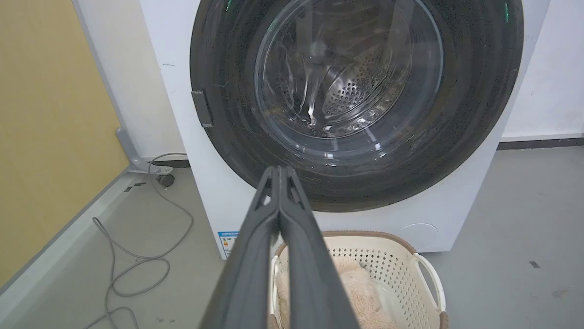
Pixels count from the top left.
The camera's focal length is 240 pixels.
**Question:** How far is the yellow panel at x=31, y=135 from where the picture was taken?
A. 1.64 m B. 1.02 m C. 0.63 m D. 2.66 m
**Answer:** C

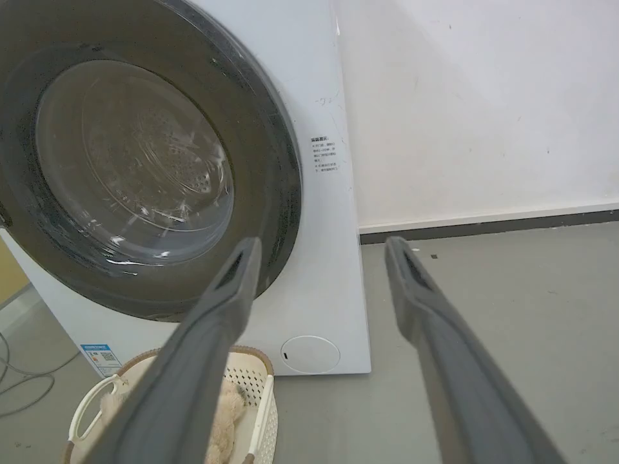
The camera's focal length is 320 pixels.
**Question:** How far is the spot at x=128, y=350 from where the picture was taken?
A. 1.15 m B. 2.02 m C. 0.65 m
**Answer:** C

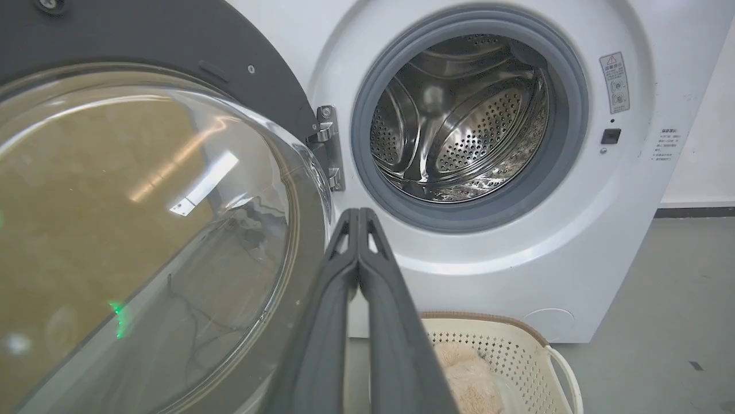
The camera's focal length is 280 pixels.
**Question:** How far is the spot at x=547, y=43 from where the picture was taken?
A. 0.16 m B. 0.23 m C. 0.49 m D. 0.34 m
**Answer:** D

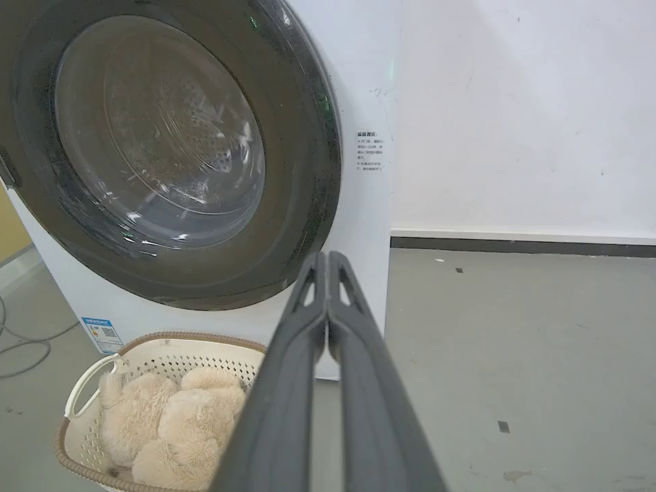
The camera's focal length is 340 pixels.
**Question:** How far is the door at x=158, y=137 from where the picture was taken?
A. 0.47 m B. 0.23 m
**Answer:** A

